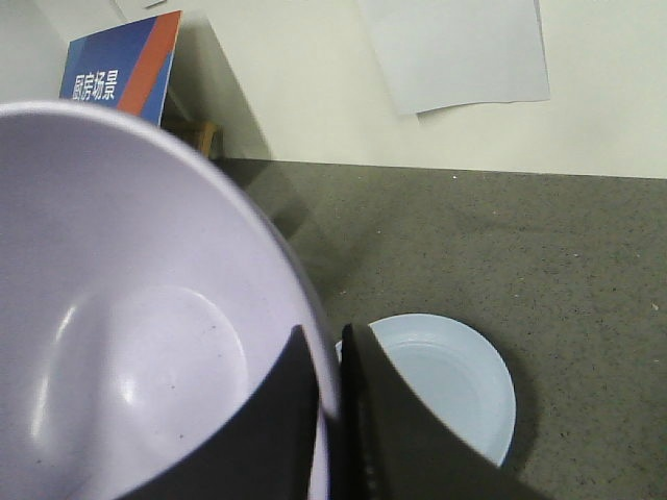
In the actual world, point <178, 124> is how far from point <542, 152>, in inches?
32.5 in
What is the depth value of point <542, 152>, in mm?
684 mm
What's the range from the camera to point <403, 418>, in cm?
7.9 cm
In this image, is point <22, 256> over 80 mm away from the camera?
yep
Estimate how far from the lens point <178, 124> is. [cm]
118.8 cm
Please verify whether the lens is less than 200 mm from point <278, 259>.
yep
